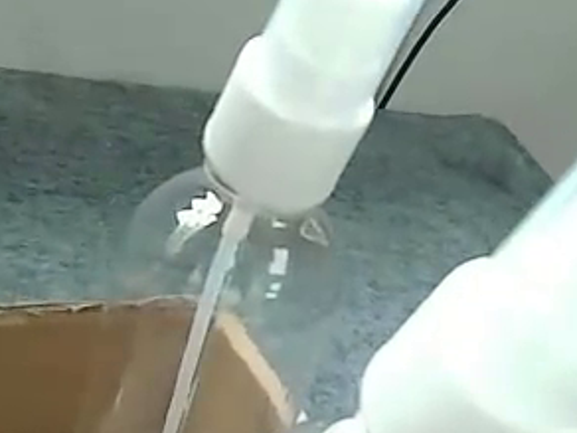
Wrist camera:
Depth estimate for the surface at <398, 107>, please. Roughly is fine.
Approximately 20 in
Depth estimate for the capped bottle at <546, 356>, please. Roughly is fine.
Approximately 3 in
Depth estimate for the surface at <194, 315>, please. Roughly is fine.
Approximately 6 in
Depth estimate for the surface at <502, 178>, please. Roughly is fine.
Approximately 18 in
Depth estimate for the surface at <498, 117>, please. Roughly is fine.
Approximately 21 in
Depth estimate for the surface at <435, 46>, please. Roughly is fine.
Approximately 19 in
